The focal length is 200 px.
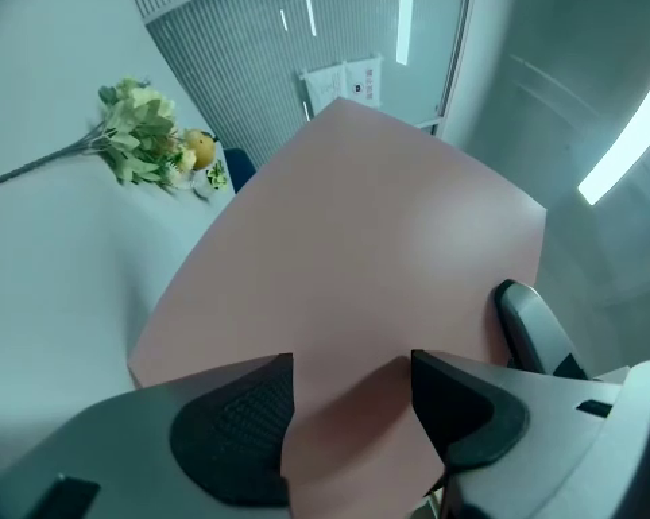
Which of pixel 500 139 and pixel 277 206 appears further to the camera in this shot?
pixel 500 139

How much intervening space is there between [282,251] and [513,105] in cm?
270.5

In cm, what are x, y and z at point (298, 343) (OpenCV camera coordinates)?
(-1.4, 4.2, 9.8)

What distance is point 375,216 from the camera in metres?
0.11

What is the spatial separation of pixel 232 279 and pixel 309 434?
88 millimetres

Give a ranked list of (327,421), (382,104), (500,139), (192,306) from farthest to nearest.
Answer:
(500,139)
(382,104)
(192,306)
(327,421)

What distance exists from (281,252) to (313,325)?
4.2 centimetres

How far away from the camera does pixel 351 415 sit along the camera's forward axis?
0.282 ft

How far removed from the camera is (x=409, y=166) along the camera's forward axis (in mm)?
118

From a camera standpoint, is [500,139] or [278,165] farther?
[500,139]

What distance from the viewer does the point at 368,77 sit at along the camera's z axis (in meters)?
0.95

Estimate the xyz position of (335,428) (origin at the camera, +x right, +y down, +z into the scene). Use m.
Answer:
(0.003, 0.083, 0.084)

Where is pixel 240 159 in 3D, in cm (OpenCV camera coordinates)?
(-44.6, -51.0, 97.4)

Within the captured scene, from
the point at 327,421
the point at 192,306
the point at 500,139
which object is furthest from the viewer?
the point at 500,139

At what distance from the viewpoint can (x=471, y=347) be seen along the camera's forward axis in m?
0.09

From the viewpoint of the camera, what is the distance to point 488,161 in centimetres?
195.9

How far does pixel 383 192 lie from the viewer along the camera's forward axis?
115 millimetres

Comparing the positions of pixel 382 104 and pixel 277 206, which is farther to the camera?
pixel 382 104

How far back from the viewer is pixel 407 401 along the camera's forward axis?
86 millimetres

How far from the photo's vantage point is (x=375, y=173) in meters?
0.12

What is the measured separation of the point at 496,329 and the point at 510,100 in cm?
264.9

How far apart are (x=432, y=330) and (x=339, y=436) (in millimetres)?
72

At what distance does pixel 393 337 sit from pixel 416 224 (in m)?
0.07
